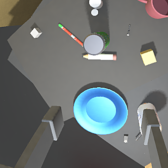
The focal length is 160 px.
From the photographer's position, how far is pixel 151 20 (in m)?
0.413

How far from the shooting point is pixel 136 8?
1.354ft

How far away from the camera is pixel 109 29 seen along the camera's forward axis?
456 mm

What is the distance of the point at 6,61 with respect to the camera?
130.8cm

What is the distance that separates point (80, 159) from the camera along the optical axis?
1537 mm

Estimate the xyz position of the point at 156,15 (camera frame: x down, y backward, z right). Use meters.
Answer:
(-0.182, -0.343, 0.176)

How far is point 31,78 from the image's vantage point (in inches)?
22.91

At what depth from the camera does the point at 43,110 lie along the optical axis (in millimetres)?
1397

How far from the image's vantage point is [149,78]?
0.477m

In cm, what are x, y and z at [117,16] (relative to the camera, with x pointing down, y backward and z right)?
(-20.7, -43.5, 9.4)
